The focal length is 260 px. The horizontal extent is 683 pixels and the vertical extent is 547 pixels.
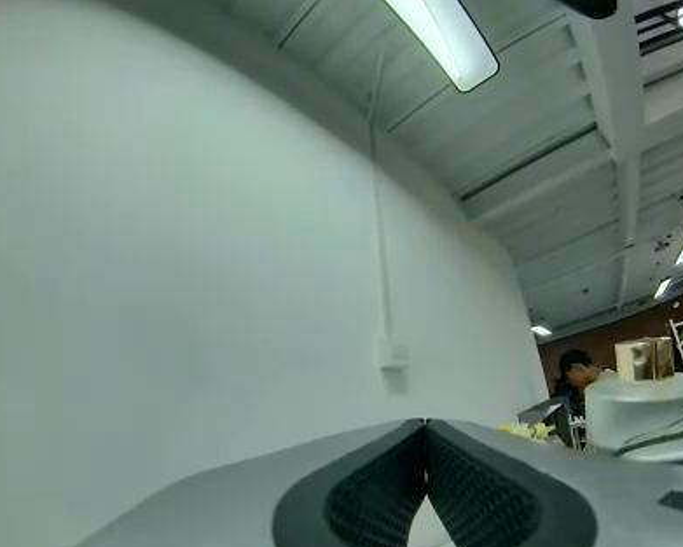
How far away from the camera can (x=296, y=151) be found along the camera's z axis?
2.766 ft

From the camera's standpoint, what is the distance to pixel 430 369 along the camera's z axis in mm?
831

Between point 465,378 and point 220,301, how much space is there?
92.2 cm

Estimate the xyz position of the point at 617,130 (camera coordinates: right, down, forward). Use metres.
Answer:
(1.432, -0.871, 0.847)

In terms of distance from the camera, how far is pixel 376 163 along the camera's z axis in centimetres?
115.3

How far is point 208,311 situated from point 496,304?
1622mm

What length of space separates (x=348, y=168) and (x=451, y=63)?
54.1 centimetres

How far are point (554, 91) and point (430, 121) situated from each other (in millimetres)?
732

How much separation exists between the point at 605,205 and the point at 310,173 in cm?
261.8

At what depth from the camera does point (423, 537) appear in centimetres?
50.3

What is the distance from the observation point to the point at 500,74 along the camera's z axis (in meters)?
1.000

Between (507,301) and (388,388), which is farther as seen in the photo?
(507,301)

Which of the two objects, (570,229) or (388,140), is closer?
(388,140)

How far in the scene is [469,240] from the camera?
160.9 centimetres

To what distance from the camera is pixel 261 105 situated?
816mm

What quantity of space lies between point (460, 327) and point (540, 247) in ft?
6.801

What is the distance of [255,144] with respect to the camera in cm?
74.5

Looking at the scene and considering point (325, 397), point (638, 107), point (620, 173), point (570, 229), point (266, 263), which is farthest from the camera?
point (570, 229)

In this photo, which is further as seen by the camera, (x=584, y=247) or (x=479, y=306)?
(x=584, y=247)

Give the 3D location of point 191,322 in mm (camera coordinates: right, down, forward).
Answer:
(-278, 83, 478)

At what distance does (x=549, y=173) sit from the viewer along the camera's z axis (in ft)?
4.319

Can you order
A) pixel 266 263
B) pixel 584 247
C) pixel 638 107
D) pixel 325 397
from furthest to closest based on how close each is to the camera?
1. pixel 584 247
2. pixel 638 107
3. pixel 266 263
4. pixel 325 397

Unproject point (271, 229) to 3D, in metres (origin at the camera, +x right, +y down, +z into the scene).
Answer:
(-0.174, -0.107, 0.675)
